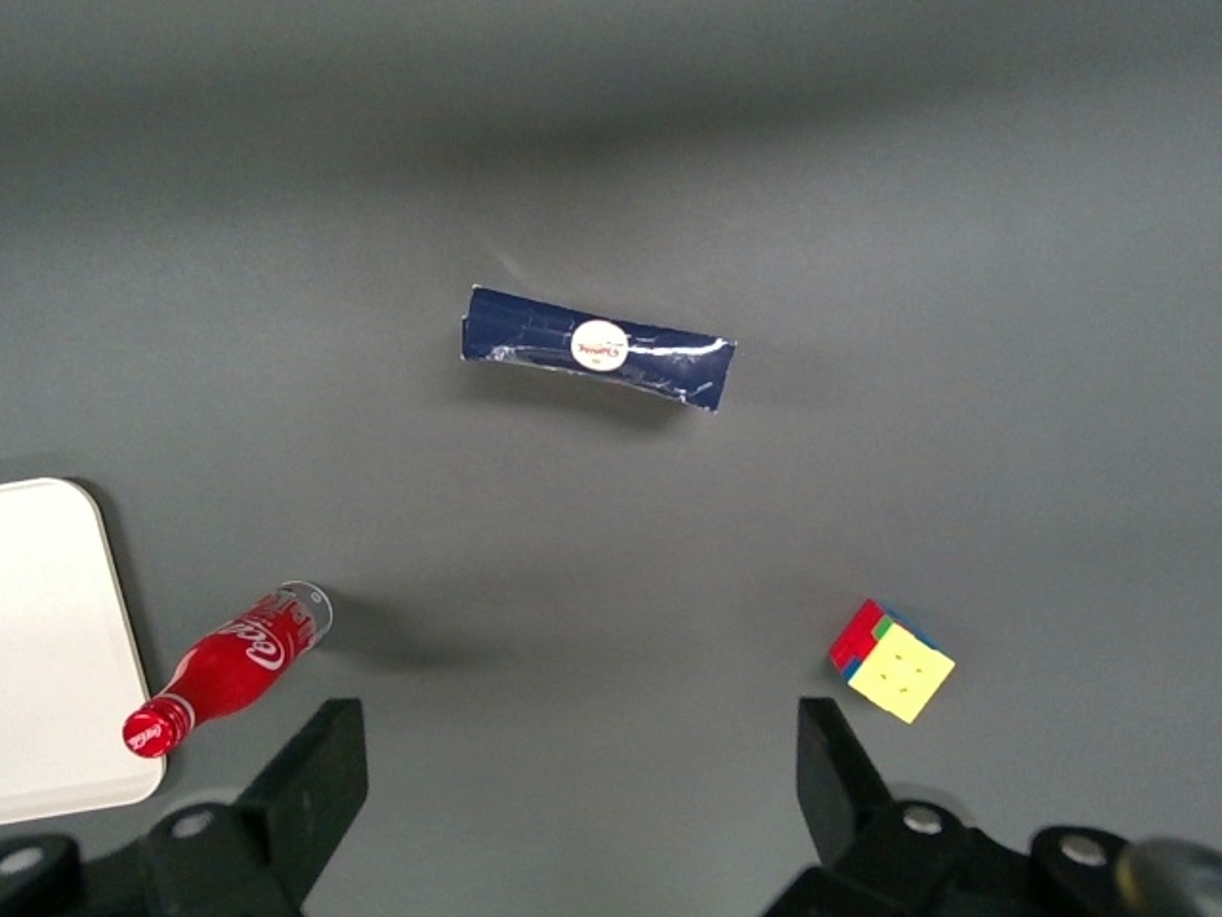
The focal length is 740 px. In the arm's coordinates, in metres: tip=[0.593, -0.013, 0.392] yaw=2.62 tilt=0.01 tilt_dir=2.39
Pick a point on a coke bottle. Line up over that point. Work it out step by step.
Coke bottle: pixel (239, 660)
Spot straight below the gripper: (604, 460)
Error right in the image ≈ -0.230 m
Error up in the image ≈ -0.107 m
Image right, in the arm's axes = (cos(yaw), sin(yaw)) = (cos(2.62), sin(2.62)) = (-0.867, 0.498)
Image up, in the arm's axes = (-sin(yaw), cos(yaw)) = (-0.498, -0.867)
Move = error right · image right + error up · image up = -0.230 · (-0.867, 0.498) + (-0.107) · (-0.498, -0.867) = (0.253, -0.022) m
Target = tip + move = (0.593, -0.013) + (0.253, -0.022) = (0.846, -0.035) m
Length of the move = √(0.253² + (-0.022)²) = 0.254 m
Already lined up (within 0.02 m)? 0.254 ≥ 0.02, so no
